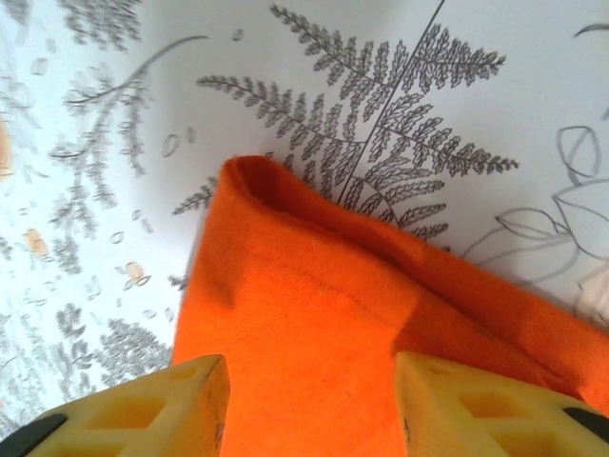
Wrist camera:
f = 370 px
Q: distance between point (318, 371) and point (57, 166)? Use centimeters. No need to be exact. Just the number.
12

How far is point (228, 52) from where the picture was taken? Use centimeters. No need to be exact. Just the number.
9

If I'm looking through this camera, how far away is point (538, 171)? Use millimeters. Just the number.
71

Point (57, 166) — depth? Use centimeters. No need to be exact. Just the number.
14

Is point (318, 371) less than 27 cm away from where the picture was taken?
Yes

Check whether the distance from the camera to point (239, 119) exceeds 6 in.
No

